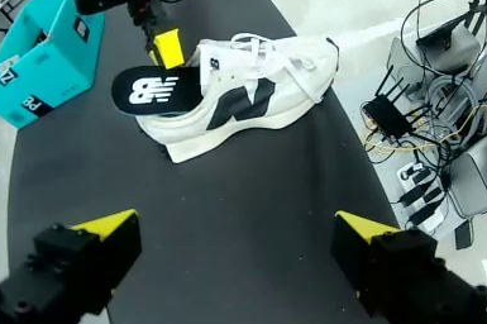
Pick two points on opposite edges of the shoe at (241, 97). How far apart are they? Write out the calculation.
True size ≈ 12.1 cm
Endpoints: (223, 42), (252, 128)
Size in pixels = √((252 − 223)² + (128 − 42)²) = 91 px
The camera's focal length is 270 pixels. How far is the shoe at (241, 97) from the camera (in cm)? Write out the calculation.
Distance from the camera = focal length × true size / size in pixels = 270 × 12.1 / 91 = 35.9 cm
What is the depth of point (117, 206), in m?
0.36
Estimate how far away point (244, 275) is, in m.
0.28
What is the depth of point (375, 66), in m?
1.24
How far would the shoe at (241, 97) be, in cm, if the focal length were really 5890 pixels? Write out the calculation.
Distance from the camera = focal length × true size / size in pixels = 5890 × 12.1 / 91 = 783.2 cm
